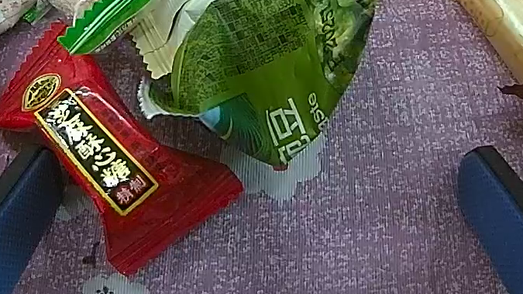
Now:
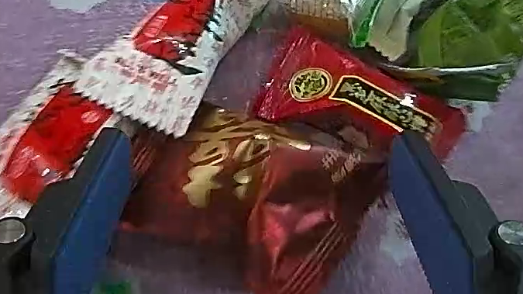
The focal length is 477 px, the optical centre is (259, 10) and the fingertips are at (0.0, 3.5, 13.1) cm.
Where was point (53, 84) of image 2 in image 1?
out of view
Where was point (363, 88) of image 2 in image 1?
[70, 109]
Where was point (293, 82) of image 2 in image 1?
[30, 87]
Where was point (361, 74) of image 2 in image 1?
[83, 90]
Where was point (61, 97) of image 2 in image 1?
out of view
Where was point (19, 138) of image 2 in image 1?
out of view
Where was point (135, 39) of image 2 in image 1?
out of view
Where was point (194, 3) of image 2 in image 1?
out of view
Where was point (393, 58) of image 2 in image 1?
[157, 75]
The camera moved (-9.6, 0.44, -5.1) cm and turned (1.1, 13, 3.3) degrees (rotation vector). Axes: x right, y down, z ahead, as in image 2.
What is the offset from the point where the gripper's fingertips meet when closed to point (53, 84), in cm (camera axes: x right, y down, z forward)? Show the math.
In image 1: out of view, so can't triangulate
Depth ≈ 13.3 cm
Right of the camera ≈ -6.2 cm
Down from the camera ≈ 2.2 cm
Offset = (right, down, depth) − fingertips = (-6.2, 2.2, 13.3) − (0.0, 3.5, 13.1) = (-6.2, -1.3, 0.2) cm
Would the fingertips close on that exact spot? no
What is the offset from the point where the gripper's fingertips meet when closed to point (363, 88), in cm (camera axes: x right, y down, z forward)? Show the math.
In image 1: (70, 109)
Lens distortion: significant, but it mostly cancels in the depth
Without the rotation = (70, 109) rotated by (-1.1, -13, -3.3) degrees = (-64, 148)
Shift in x = -64 − 363 = -427 px
Pixels from centre = -64 − 259 = -323 px
Depth = (focal length × move right − pixels from centre × move ahead) / shift = (477 × (-9.6) − (-323) × (-5.1)) / (-427) = (-4579.2 − 1647.3) / (-427) = -6226.5 / (-427) = 14.6 cm
Right of the camera ≈ 3.3 cm
Down from the camera ≈ 2.5 cm
Offset = (right, down, depth) − fingertips = (3.3, 2.5, 14.6) − (0.0, 3.5, 13.1) = (3.3, -1.0, 1.5) cm
Would the fingertips close on that exact spot? no
